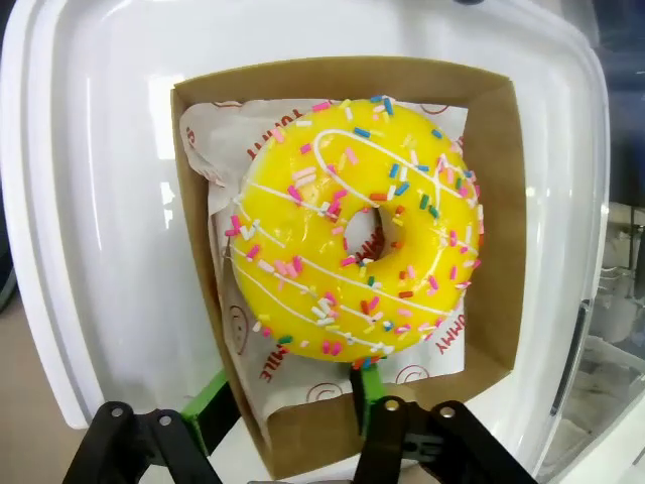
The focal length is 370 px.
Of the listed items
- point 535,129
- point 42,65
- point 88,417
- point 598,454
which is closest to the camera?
point 42,65

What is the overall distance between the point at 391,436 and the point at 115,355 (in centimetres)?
10.5

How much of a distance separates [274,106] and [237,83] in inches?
0.69

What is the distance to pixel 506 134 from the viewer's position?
0.134 meters

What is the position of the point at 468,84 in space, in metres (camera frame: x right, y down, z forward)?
(0.056, -0.063, 0.122)

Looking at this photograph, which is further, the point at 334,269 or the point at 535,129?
the point at 535,129

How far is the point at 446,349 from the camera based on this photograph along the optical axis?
6.50 inches

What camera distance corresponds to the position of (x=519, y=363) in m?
0.212

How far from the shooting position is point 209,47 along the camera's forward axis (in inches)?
4.38

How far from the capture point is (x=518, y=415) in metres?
0.230

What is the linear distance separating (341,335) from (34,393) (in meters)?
0.140

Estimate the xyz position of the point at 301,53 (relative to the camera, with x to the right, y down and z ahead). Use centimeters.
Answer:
(-0.8, -7.4, 12.5)

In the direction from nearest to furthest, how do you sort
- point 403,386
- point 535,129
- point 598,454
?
point 403,386 → point 535,129 → point 598,454

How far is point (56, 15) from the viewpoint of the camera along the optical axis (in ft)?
0.254

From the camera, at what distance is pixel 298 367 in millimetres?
144

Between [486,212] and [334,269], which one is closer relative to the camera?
[334,269]

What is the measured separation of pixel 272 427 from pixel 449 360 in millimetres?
90

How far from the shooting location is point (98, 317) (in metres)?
0.115

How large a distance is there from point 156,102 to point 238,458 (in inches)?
6.29

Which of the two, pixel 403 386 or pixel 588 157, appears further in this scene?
pixel 588 157

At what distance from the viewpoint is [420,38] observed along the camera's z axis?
0.141 meters

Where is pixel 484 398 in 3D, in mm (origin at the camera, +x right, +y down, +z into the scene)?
(105, 97, 207)

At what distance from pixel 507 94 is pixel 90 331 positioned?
0.182 meters
